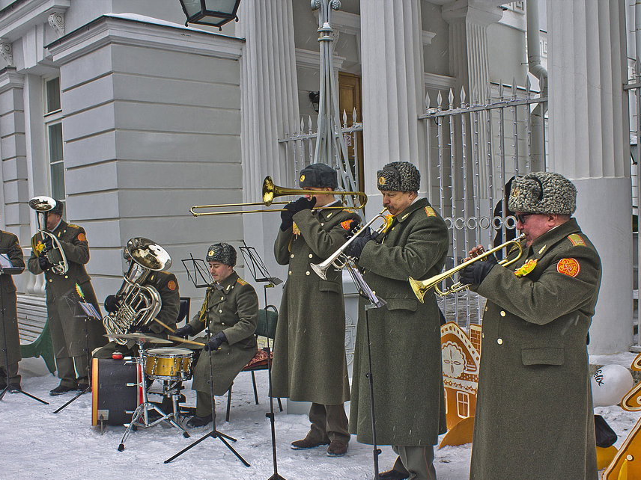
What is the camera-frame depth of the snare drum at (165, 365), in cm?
528.9
